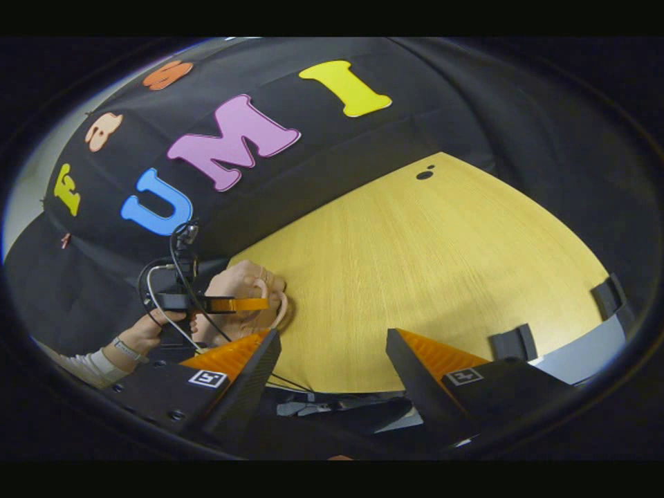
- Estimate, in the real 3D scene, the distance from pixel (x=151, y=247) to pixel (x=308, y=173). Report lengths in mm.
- 776 mm.
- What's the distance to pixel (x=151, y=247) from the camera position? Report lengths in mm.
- 657 mm.
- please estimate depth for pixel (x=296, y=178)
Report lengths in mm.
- 683 mm.
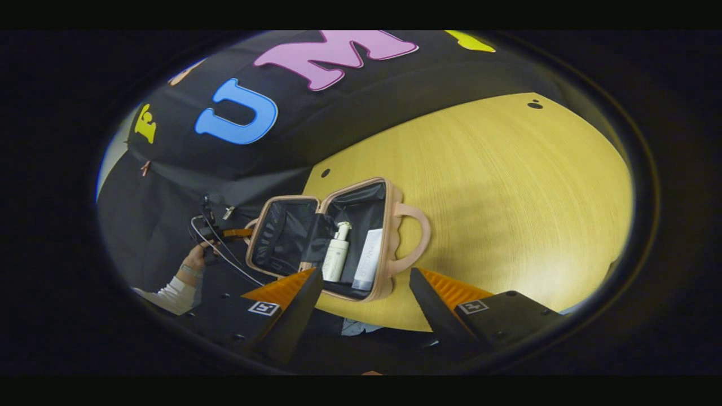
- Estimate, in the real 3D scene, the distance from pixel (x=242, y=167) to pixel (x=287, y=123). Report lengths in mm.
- 277 mm.
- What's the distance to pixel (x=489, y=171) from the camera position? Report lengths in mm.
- 260 mm.
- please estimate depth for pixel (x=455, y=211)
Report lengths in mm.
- 290 mm.
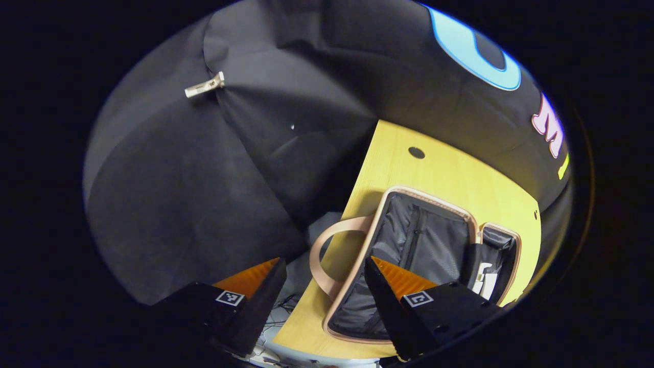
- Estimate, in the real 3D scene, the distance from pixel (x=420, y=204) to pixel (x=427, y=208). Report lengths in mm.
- 19 mm.
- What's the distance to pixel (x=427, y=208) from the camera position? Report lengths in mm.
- 266 mm.
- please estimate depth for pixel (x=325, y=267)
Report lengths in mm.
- 255 mm.
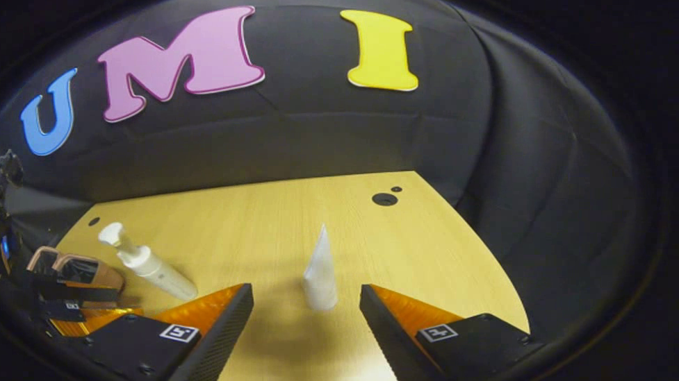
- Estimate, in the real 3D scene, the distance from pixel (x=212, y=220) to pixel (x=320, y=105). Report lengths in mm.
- 358 mm.
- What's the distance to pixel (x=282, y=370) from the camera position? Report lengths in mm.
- 137 mm.
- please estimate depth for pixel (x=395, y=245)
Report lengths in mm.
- 333 mm.
